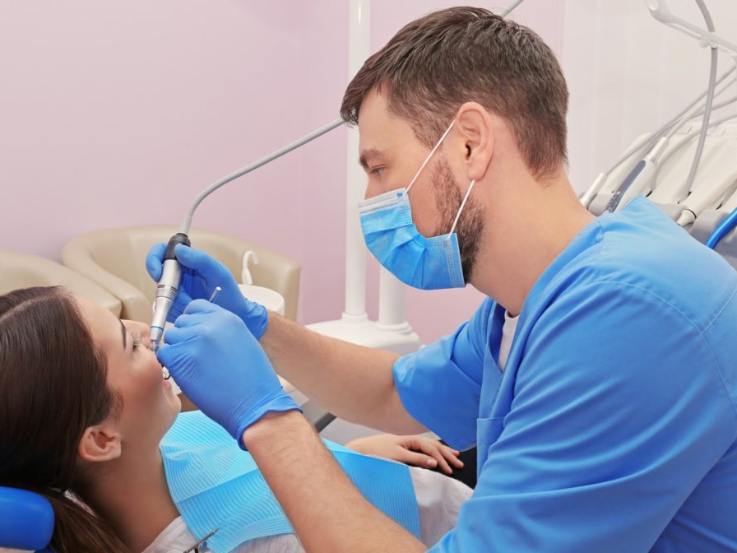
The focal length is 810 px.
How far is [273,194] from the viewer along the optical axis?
11.7ft

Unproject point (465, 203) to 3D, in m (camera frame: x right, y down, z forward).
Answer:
(0.13, -0.10, 1.11)

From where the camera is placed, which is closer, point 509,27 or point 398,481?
point 509,27

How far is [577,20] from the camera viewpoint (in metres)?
2.46

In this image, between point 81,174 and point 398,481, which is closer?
point 398,481

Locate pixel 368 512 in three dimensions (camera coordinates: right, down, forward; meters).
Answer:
(0.00, 0.28, 0.96)

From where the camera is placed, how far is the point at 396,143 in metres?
1.15

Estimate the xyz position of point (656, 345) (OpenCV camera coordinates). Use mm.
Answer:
(304, 72, 847)

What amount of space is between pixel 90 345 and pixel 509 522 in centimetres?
63

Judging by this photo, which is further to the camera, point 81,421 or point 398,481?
point 398,481

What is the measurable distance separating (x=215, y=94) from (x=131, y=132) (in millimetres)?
403

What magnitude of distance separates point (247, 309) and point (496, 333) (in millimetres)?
422

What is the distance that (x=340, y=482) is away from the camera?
992 mm

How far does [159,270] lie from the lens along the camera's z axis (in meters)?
1.29

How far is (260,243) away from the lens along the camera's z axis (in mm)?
3582

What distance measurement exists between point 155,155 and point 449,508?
216cm

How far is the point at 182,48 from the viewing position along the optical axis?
125 inches

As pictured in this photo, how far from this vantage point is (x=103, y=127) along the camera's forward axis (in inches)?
118

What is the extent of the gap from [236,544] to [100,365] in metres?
0.34

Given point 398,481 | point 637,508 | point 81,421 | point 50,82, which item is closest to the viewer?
point 637,508

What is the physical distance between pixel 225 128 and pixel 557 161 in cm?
243

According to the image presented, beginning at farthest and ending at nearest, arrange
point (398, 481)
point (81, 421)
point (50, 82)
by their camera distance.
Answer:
1. point (50, 82)
2. point (398, 481)
3. point (81, 421)

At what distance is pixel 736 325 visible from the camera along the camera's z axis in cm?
90
